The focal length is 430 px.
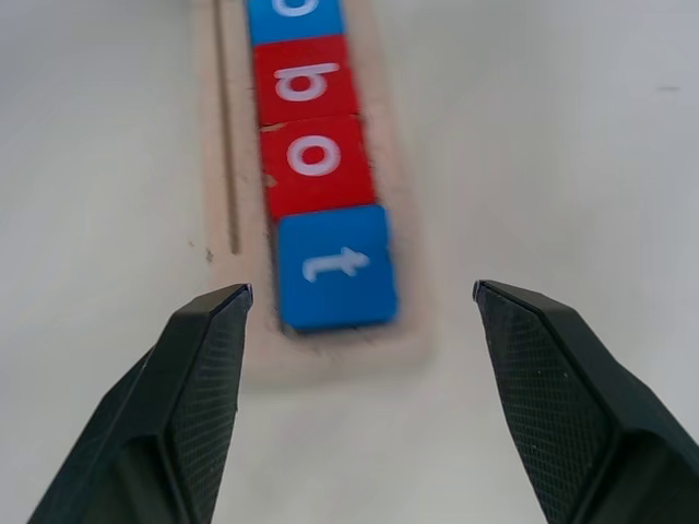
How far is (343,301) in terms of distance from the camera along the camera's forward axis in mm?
111

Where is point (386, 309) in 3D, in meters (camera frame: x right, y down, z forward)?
(0.011, 0.012, 0.110)

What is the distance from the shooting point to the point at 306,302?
4.38 inches

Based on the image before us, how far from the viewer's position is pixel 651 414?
0.057m

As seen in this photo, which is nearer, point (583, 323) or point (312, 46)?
point (583, 323)

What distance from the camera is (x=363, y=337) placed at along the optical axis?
11.9cm

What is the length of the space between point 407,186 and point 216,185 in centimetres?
6.0

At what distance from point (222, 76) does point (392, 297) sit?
9.2 centimetres

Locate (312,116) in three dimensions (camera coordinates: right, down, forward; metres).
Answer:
(-0.009, -0.044, 0.129)

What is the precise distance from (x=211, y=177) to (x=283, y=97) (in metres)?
0.033

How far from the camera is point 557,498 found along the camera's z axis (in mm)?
67

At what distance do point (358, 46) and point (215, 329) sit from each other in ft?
0.392

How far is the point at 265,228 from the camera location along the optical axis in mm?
127

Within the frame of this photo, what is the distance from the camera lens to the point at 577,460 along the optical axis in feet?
0.205

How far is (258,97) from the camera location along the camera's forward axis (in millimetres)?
136

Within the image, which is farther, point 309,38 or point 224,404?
point 309,38

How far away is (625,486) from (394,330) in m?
0.071

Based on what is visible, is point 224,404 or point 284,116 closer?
point 224,404

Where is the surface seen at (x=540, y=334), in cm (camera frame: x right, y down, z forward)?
(3.3, 1.2, 7.2)

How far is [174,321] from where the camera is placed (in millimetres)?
76

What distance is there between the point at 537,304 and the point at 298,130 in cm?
8.4
